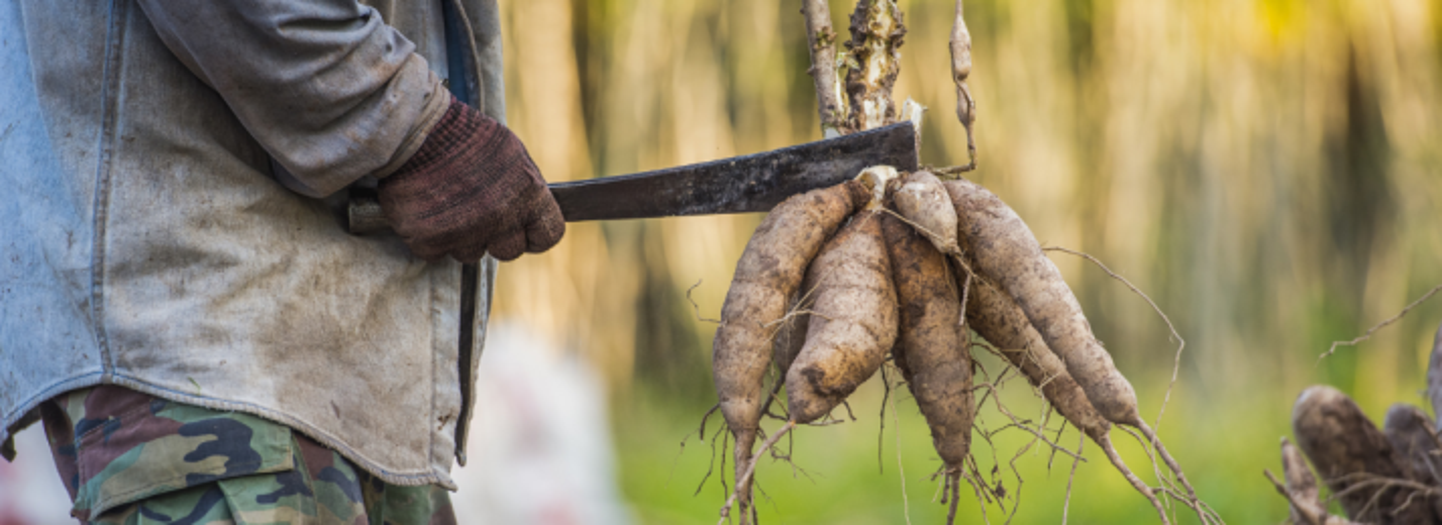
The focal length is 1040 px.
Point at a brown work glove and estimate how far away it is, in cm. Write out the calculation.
Location: (471, 192)
Endpoints: (380, 180), (564, 221)
Size in pixels = sqrt((564 - 380)^2 + (221 - 180)^2) = 189 px
Physical size: about 10.9 cm
Distance from the camera = focal length * physical size / size in pixels = 1040 * 10.9 / 189 = 60.0 cm
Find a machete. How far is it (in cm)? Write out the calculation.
Location: (707, 182)
Endpoints: (348, 227), (913, 154)
Size in pixels = sqrt((913 - 348)^2 + (227 - 154)^2) = 570 px
Physical size: about 39.0 cm
Distance from the camera = focal length * physical size / size in pixels = 1040 * 39.0 / 570 = 71.2 cm
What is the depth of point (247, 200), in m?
0.55
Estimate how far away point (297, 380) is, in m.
0.56
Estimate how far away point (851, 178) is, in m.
0.73
